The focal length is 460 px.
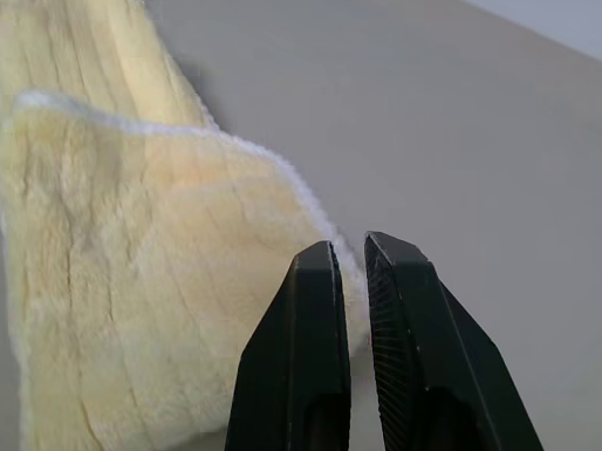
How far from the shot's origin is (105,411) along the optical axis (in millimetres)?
109

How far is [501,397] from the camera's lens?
60 millimetres

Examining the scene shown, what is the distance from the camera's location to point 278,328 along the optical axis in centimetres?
7.0

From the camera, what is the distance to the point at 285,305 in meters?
0.074

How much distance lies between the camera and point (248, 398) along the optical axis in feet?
0.200

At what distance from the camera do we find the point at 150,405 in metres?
0.111

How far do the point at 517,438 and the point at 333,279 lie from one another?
0.034 metres

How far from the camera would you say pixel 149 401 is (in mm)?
111

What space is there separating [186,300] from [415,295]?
8.0 centimetres

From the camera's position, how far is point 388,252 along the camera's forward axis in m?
0.082

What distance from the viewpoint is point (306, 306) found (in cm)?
7.1

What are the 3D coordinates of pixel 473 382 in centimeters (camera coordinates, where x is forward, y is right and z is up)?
(6.1, 2.3, -2.1)

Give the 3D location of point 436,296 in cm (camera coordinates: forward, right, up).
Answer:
(7.1, 2.1, -1.1)

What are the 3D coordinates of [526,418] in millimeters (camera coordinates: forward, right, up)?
(59, 29, -25)
